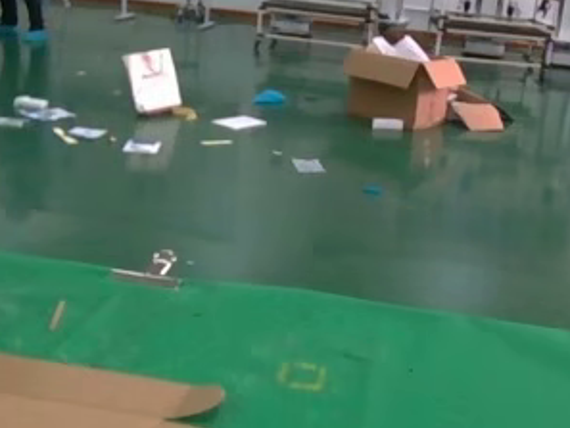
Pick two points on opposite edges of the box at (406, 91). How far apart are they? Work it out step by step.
True size ≈ 56.5 cm
Edge pixels: (349, 85), (447, 96)
Apparent size = √((447 - 349)² + (96 - 85)²) = 99 px
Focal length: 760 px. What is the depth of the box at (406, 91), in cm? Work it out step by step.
Distance = focal length × true size / apparent size = 760 × 56.5 / 99 = 433.7 cm
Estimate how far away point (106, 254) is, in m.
2.582
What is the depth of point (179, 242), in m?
2.701
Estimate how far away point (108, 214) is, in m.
2.875
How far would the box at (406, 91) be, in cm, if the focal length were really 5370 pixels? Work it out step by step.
Distance = focal length × true size / apparent size = 5370 × 56.5 / 99 = 3064.7 cm
